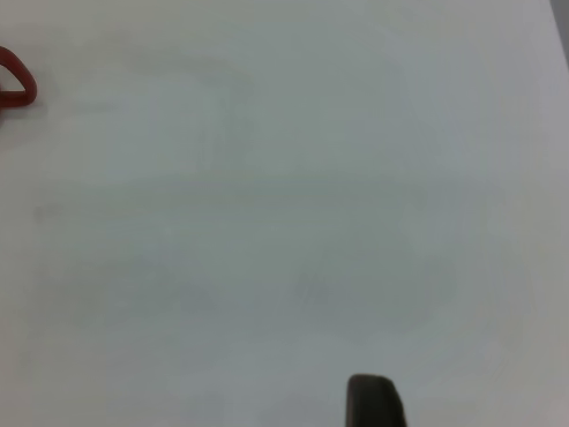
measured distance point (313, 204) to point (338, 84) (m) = 0.126
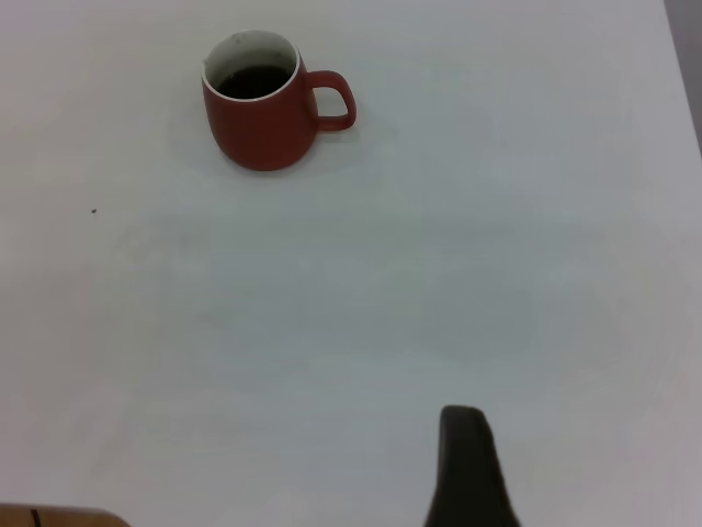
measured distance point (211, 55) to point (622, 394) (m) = 0.423
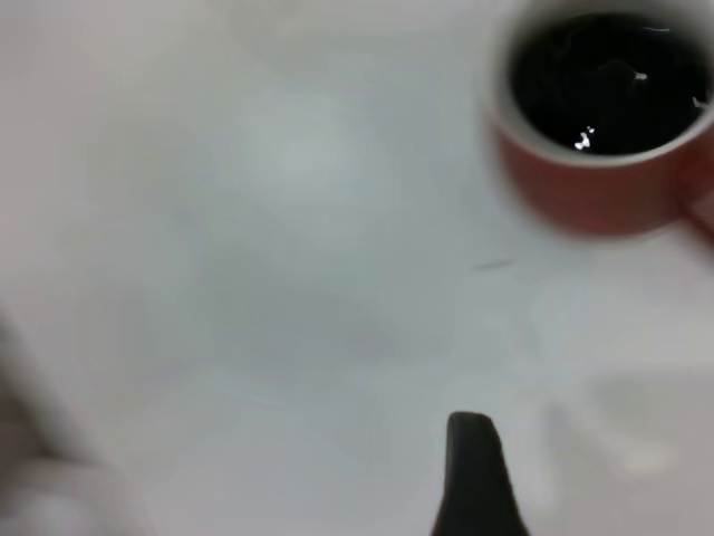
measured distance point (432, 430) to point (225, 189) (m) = 0.178
